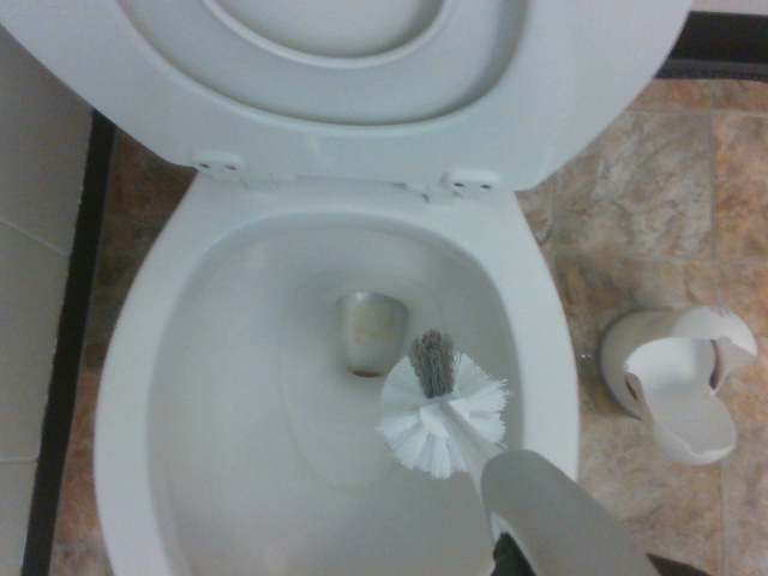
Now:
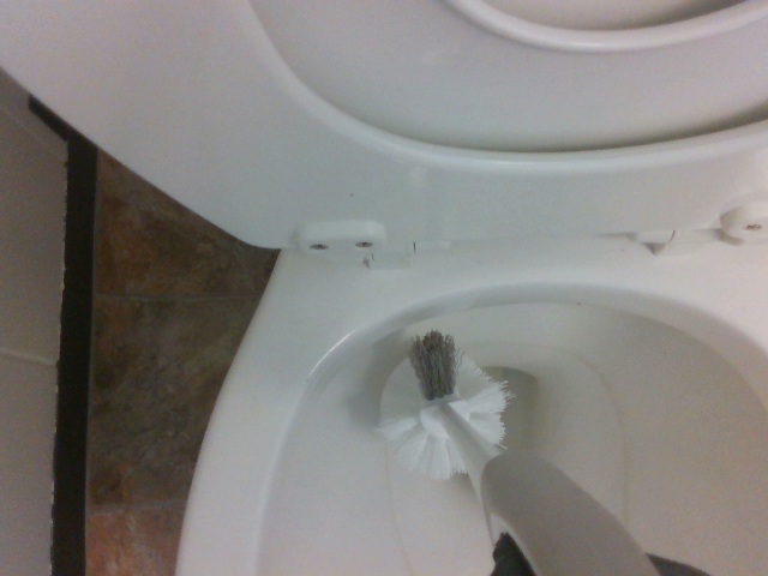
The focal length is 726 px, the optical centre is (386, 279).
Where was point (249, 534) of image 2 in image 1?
[150, 337]
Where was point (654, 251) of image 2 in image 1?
[427, 200]
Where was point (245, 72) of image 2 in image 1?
[142, 59]
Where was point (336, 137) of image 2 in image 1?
[198, 98]
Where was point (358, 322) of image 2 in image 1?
[237, 222]
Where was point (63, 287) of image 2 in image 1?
[80, 202]
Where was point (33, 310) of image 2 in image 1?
[55, 213]
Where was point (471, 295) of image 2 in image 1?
[312, 215]
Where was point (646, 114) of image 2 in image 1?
[370, 106]
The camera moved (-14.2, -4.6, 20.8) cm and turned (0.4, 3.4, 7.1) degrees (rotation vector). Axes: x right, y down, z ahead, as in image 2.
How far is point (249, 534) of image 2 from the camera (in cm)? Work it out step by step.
Match in image 1: (150, 337)
Lens distortion: small
Without the rotation = (150, 337) rotated by (-0.4, -3.4, -7.1) degrees = (111, 375)
Disparity in y = 375 - 534 = -159 px
Pixels from centre = 375 - 279 = 96 px
Depth = (focal length · move down - pixels from centre · move ahead) / disparity = (726 · (-4.6) - 96 · 20.8) / (-159) = (-3339.6 - 1996.8) / (-159) = -5336.4 / (-159) = 33.6 cm
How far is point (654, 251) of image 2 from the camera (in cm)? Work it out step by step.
Match in image 1: (427, 200)
Lens distortion: small
Without the rotation = (427, 200) rotated by (-0.4, -3.4, -7.1) degrees = (374, 203)
Disparity in x = 374 - 654 = -280 px
Pixels from centre = 374 - 386 = -12 px
Depth = (focal length · move right - pixels from centre · move ahead) / disparity = (726 · (-14.2) - (-12) · 20.8) / (-280) = (-10309.2 - (-249.6)) / (-280) = -10059.6 / (-280) = 35.9 cm
